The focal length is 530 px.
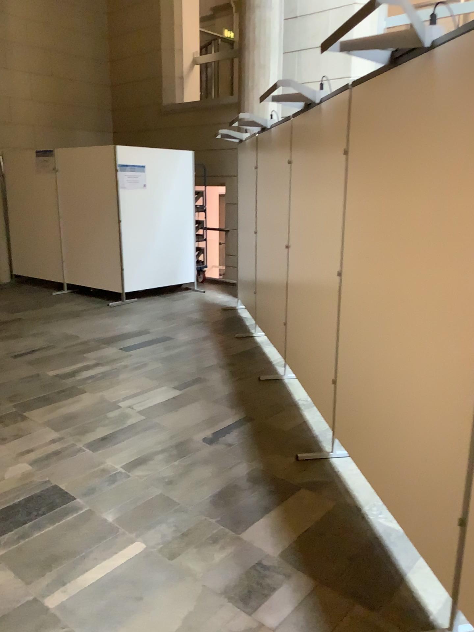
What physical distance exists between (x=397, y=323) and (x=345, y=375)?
0.68 metres

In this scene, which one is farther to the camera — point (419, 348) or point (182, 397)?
point (182, 397)

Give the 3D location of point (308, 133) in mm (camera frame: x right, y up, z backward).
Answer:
(436, 1116, -3240)

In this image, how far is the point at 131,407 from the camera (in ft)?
11.8

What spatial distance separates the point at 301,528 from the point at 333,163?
1.83 meters

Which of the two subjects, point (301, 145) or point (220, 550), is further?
point (301, 145)

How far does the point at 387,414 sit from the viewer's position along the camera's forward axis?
2.21m

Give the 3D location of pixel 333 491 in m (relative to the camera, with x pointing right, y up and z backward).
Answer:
(0.48, -0.88, -2.62)

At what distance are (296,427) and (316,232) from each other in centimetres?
122

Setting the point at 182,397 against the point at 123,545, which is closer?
the point at 123,545

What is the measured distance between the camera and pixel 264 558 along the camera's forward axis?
215cm

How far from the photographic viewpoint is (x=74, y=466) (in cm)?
282

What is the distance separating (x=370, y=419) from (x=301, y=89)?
1889mm

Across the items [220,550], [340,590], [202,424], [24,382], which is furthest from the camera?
[24,382]

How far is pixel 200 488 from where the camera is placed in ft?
8.65

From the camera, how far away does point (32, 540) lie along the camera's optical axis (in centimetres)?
225

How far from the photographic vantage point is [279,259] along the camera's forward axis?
4195mm

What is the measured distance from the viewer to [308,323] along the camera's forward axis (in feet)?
11.1

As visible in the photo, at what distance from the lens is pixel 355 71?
7.87ft

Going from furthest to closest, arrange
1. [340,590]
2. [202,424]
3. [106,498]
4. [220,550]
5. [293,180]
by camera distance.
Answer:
[293,180] → [202,424] → [106,498] → [220,550] → [340,590]

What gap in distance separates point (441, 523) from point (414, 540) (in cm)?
28

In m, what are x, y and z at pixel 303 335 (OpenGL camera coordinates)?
(0.44, -0.14, -3.50)

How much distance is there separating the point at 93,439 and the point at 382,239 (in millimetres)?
2030
